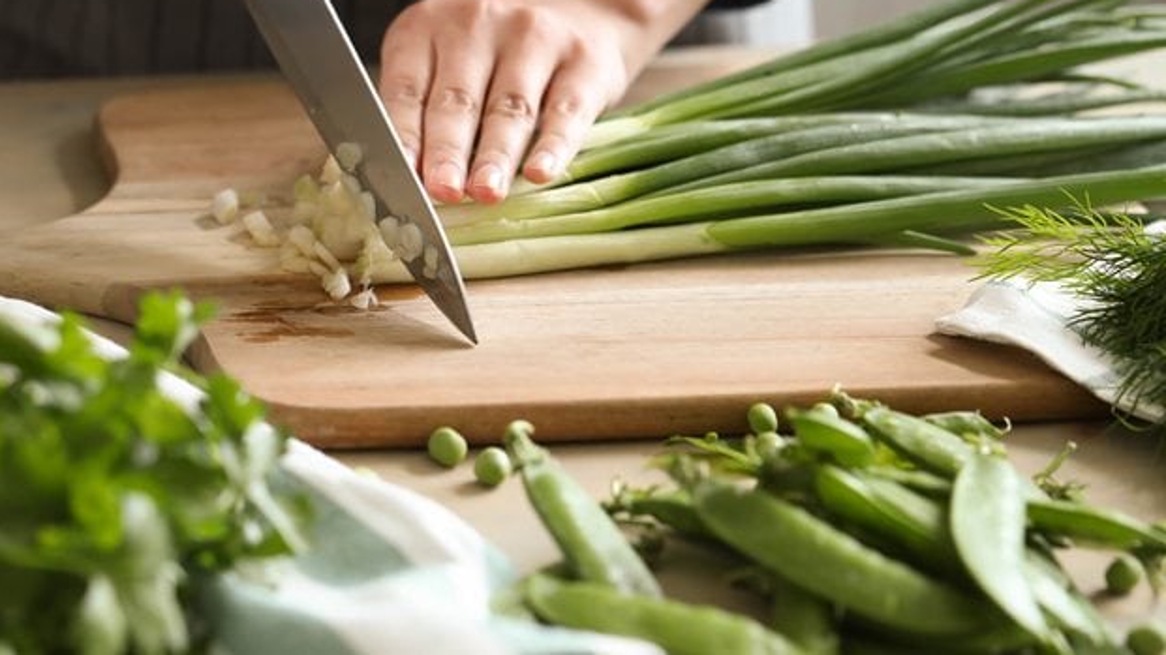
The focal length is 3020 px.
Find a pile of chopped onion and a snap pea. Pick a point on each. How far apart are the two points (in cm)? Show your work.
Pile of chopped onion: at (329, 229), depth ≈ 84.2 cm
Snap pea: at (836, 562), depth ≈ 66.3 cm
Gap across the image ≈ 13.6 cm
Depth gap = 84.2 − 66.3 = 17.9 cm
Total distance = √(gap across the image² + depth gap²) = √(13.6² + 17.9²) = 22.5 cm
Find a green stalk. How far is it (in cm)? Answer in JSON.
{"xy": [718, 205], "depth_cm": 86.5}
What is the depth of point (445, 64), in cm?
91.1
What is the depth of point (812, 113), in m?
0.923
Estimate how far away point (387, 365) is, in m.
0.786
